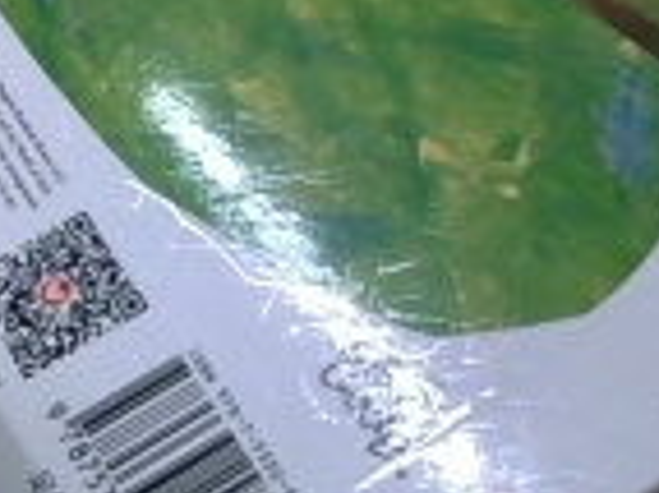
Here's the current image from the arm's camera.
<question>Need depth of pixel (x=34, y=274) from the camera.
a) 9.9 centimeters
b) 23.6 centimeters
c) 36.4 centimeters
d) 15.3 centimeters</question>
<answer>a</answer>
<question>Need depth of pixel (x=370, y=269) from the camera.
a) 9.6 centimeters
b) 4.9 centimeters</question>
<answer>a</answer>
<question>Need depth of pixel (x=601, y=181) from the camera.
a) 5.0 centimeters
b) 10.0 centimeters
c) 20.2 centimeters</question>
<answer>b</answer>
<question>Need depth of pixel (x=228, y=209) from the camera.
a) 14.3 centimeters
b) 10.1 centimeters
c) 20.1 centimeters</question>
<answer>b</answer>
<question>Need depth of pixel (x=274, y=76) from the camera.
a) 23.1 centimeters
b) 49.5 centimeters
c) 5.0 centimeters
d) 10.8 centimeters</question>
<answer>d</answer>
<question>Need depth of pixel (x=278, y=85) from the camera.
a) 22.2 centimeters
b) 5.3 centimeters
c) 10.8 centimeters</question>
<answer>c</answer>
